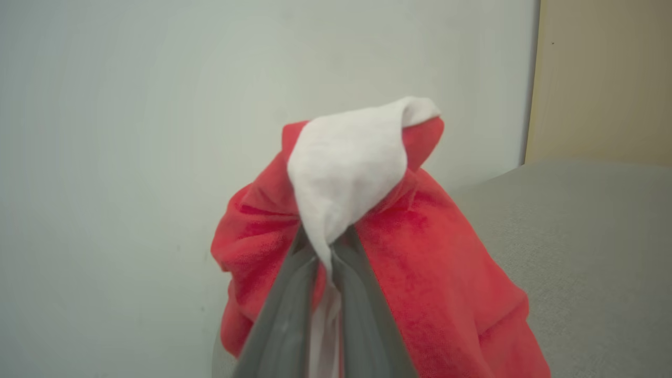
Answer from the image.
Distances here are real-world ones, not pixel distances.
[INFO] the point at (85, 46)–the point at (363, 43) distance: 15.6 inches.
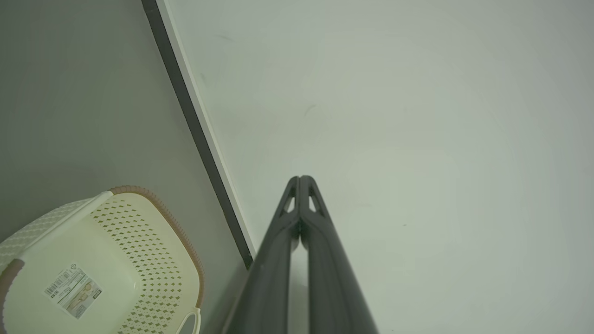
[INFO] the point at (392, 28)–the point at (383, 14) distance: 1.3 inches.
